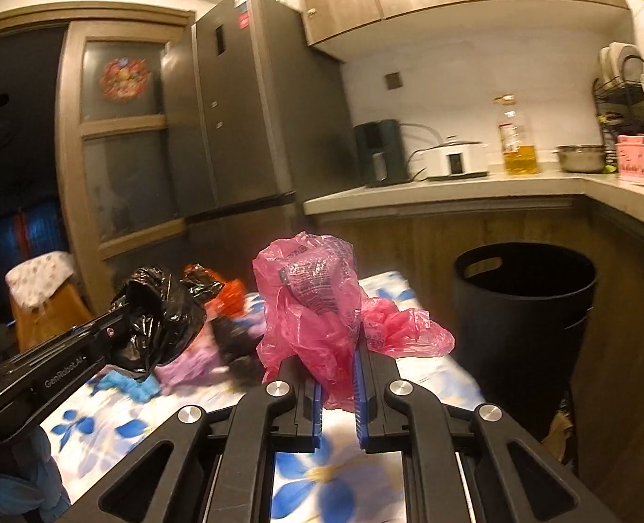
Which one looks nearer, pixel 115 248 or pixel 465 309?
pixel 465 309

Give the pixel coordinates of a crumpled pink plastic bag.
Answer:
(320, 303)

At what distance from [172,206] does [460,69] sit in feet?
5.429

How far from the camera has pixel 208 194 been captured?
3.935ft

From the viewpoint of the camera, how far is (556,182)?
0.601 m

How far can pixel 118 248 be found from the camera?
1125 millimetres

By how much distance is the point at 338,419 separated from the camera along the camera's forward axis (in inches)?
9.80

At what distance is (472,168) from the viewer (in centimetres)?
95.5

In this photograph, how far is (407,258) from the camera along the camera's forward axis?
37.78 inches

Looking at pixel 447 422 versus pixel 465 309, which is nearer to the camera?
pixel 447 422

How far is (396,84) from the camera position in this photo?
4.130 feet

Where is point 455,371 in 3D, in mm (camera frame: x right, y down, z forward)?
(155, 130, 295)

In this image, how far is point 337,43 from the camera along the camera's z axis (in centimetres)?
107.6

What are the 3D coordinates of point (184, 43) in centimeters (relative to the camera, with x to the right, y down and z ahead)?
(-69.8, -107.3, 100.4)

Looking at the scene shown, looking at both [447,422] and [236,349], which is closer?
[447,422]

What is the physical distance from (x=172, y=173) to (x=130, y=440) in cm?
149.9

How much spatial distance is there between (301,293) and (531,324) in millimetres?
271

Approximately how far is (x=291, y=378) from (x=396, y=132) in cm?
130.9
